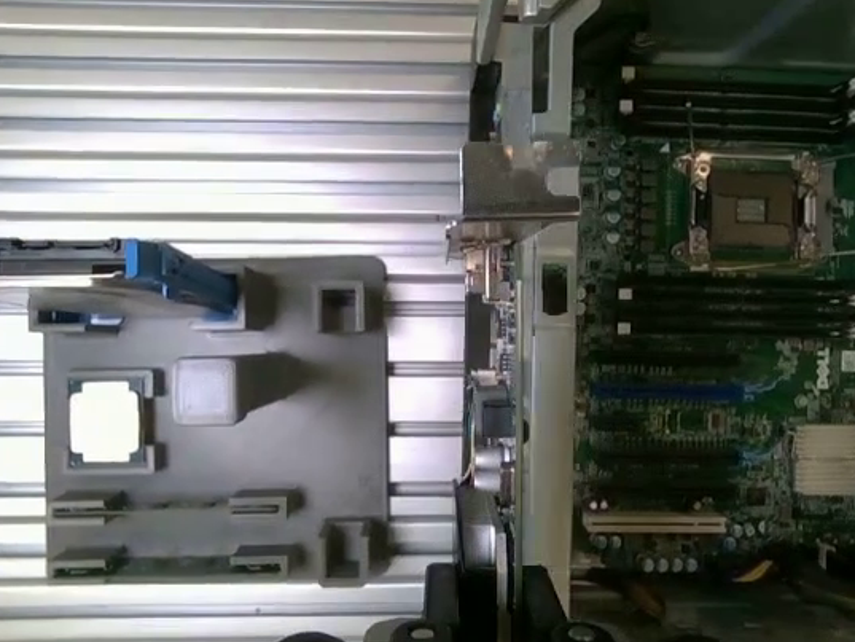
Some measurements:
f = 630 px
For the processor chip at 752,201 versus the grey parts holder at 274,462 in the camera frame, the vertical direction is up.
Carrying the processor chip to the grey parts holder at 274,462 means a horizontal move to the left in the frame.
